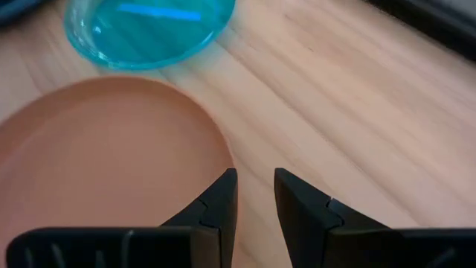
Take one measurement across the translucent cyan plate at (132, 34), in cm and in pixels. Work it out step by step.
True span ≈ 14.5 cm
Opposite edges: (67, 34), (217, 34)
Span in pixels = 217 − 67 = 150 px
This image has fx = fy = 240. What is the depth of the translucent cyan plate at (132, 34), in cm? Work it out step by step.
Distance = focal length × true span / span in pixels = 240 × 14.5 / 150 = 23.2 cm
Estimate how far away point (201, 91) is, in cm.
19.5
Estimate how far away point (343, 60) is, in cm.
20.2
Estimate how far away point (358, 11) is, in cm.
22.3
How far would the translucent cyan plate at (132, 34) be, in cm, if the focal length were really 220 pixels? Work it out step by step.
Distance = focal length × true span / span in pixels = 220 × 14.5 / 150 = 21.3 cm
